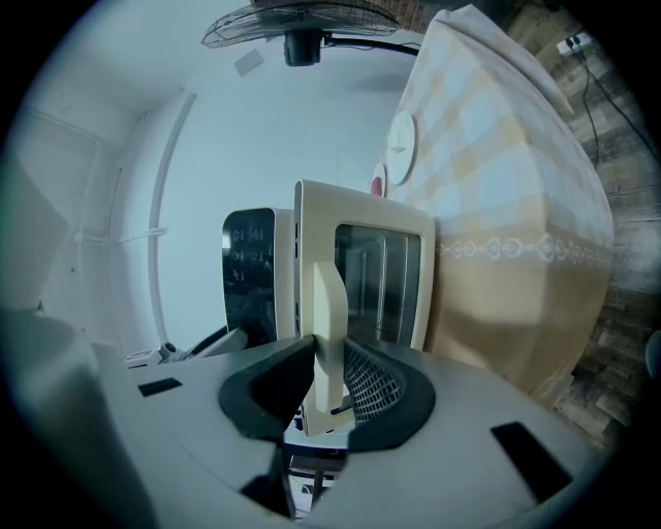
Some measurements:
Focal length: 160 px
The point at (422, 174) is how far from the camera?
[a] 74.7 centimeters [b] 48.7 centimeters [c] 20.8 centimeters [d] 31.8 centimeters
c
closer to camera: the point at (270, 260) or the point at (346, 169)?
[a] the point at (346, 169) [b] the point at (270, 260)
b
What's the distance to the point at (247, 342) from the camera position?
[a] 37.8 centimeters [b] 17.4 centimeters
b
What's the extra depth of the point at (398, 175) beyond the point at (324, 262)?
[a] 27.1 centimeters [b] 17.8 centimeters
b
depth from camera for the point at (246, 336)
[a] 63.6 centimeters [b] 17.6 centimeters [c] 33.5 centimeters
b
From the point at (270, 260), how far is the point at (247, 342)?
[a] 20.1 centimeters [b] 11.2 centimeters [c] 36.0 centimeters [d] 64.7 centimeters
b
